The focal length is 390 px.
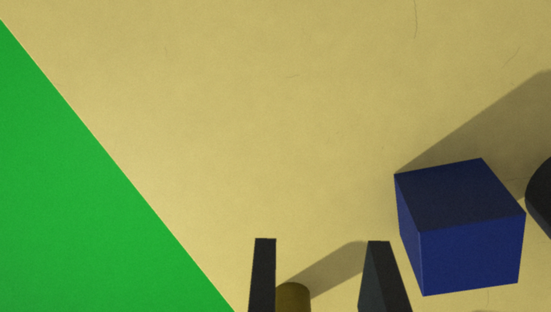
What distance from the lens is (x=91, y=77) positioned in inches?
9.69

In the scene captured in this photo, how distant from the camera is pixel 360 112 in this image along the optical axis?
0.26 m

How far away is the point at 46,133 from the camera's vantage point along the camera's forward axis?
132.3cm

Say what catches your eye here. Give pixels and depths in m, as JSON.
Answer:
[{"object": "cube", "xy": [459, 227], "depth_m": 0.229}]

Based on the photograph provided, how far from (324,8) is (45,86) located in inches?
49.92

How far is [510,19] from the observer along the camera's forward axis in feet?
0.74

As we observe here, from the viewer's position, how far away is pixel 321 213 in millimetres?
304

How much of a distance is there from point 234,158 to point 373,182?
0.10m

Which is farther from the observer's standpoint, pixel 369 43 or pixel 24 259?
pixel 24 259

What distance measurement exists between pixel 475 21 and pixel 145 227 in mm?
1505

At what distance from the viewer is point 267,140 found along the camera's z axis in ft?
0.88

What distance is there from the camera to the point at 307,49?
0.23 m

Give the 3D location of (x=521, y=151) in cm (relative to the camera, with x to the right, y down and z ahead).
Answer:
(17.1, -0.3, 27.2)

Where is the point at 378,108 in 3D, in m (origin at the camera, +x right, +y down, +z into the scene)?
(0.067, -0.031, 0.256)

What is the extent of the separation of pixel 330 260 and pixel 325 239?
25 millimetres

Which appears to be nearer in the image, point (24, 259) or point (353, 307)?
point (353, 307)

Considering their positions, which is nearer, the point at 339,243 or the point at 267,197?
the point at 267,197

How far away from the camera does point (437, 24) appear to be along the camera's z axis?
0.23 meters
